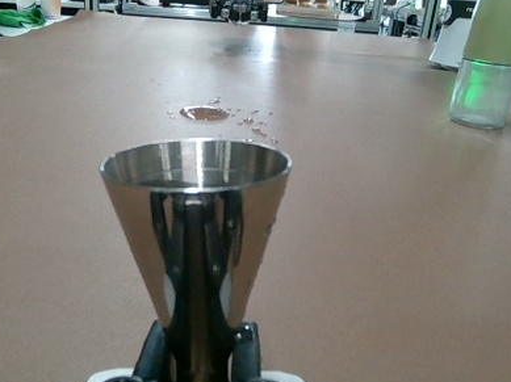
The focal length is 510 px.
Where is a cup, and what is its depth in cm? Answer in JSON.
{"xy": [486, 84], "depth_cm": 65.1}
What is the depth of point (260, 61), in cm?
104.4
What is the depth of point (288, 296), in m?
0.283
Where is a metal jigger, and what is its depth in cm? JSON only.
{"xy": [195, 202], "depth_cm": 10.4}
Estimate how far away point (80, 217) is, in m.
0.351
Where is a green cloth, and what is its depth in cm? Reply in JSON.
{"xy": [13, 19], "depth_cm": 134.8}
